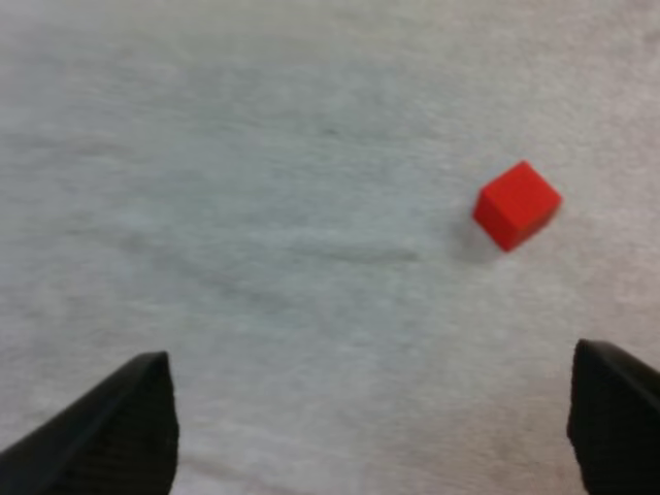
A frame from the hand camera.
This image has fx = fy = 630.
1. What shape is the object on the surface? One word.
Cube
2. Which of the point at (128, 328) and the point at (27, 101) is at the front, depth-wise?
the point at (128, 328)
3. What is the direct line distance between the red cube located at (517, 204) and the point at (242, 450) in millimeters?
241 mm
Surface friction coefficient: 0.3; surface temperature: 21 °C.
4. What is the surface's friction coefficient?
The surface's friction coefficient is 0.3.
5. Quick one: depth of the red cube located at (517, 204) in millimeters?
424 mm
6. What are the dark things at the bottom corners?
Gripper fingers
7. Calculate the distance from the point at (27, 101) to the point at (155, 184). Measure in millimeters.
143 mm
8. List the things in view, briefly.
Red cube, two black gripper fingers, greyish surface
